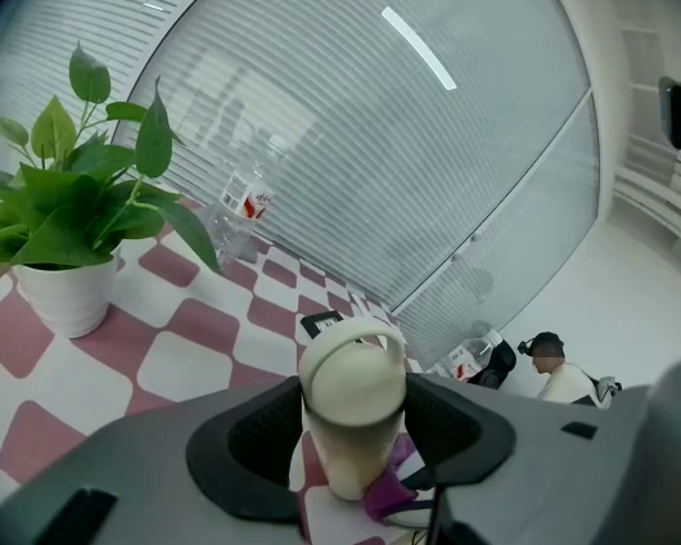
sensor-to-point at <355, 402> distance (centimeters) = 8
sensor-to-point at <343, 283> distance (centimeters) = 64
sensor-to-point at <253, 157> distance (centimeters) = 25
sensor-to-point at <348, 121> distance (centimeters) = 41
sensor-to-point at <441, 134> distance (centimeters) = 45
sensor-to-point at <347, 428> distance (centimeters) = 7
